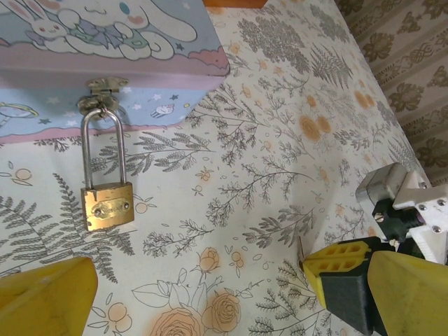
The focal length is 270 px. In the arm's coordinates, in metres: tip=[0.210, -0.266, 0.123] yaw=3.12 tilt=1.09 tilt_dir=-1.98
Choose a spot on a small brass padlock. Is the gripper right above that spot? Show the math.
Small brass padlock: at (106, 204)
Going straight down, the gripper lands at: (131, 291)
Error right in the picture ~ -0.029 m
Error up in the picture ~ 0.046 m
Picture right, in the arm's axes = (cos(yaw), sin(yaw)) = (cos(3.12), sin(3.12)) = (-1.000, 0.022)
Picture up, in the arm's axes = (-sin(yaw), cos(yaw)) = (-0.022, -1.000)
Move = error right * picture right + error up * picture up = -0.029 * (-1.000, 0.022) + 0.046 * (-0.022, -1.000) = (0.028, -0.047) m
Target = tip + move = (0.210, -0.266) + (0.028, -0.047) = (0.238, -0.313) m
Distance to move = sqrt(0.028**2 + (-0.047)**2) = 0.055 m
Lined up (within 0.02 m)? 0.055 >= 0.02, so no
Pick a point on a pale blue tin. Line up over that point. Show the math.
Pale blue tin: at (105, 49)
Going straight down, the gripper lands at: (131, 291)
Error right in the picture ~ -0.055 m
Error up in the picture ~ 0.106 m
Picture right, in the arm's axes = (cos(yaw), sin(yaw)) = (cos(3.12), sin(3.12)) = (-1.000, 0.022)
Picture up, in the arm's axes = (-sin(yaw), cos(yaw)) = (-0.022, -1.000)
Move = error right * picture right + error up * picture up = -0.055 * (-1.000, 0.022) + 0.106 * (-0.022, -1.000) = (0.053, -0.107) m
Target = tip + move = (0.210, -0.266) + (0.053, -0.107) = (0.263, -0.373) m
Distance to move = sqrt(0.053**2 + (-0.107)**2) = 0.119 m
Lined up before the move (within 0.02 m)? 0.119 >= 0.02, so no
